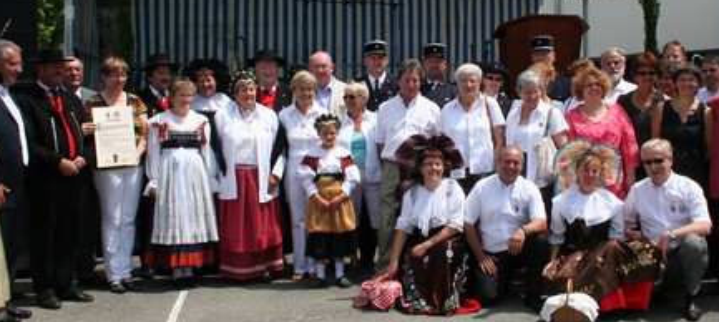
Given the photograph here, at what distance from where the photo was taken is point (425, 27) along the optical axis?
1524 cm

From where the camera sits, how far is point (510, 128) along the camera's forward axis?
7.39 meters

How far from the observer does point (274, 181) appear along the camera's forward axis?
7.77 metres

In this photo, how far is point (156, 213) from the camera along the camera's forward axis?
24.7 ft

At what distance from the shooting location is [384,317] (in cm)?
640

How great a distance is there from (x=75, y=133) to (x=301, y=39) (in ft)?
27.2

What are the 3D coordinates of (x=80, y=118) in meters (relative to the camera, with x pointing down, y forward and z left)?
(-0.33, 7.39, 2.19)

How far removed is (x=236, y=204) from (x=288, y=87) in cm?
172

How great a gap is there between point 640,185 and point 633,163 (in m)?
0.54

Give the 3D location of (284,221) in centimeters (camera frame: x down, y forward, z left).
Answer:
(54, 827, 66)

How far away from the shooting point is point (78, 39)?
1275 centimetres

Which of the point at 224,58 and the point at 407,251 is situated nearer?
the point at 407,251

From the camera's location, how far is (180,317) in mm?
6533

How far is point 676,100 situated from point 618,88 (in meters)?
1.09

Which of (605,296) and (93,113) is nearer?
(605,296)

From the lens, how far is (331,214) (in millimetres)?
7543

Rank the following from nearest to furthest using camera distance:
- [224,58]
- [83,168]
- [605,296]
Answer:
[605,296] < [83,168] < [224,58]

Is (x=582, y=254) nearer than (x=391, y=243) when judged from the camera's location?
Yes

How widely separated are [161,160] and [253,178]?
2.46ft

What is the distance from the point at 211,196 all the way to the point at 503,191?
2.44 meters

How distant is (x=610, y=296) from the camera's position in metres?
6.18

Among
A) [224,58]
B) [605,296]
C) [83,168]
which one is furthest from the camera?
[224,58]

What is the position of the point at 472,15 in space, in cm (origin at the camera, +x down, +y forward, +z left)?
(-245, 1545, -190)
